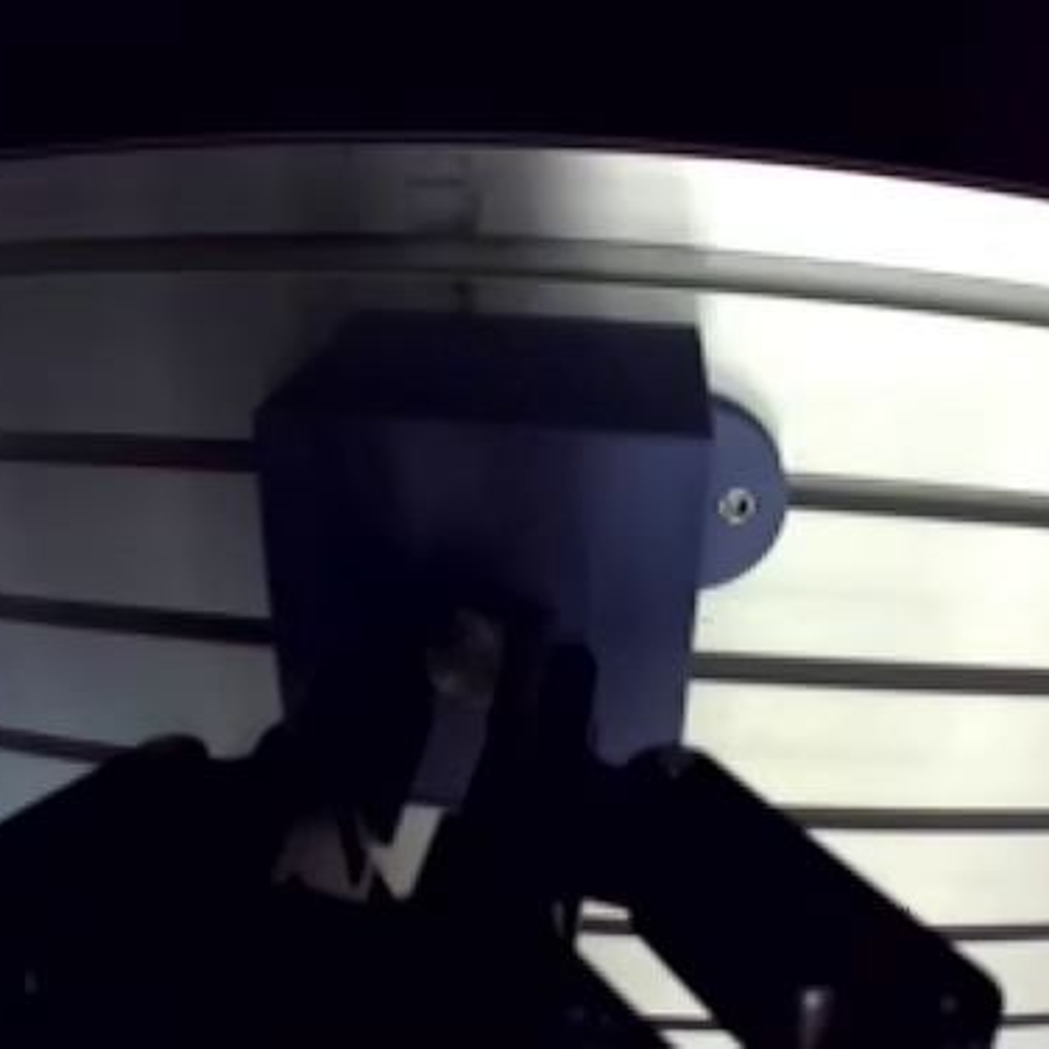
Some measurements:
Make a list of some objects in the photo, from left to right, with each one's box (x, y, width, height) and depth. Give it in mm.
- dark blue box: [257, 315, 454, 488]; 167 mm
- blue round disc: [700, 396, 87, 190]; 232 mm

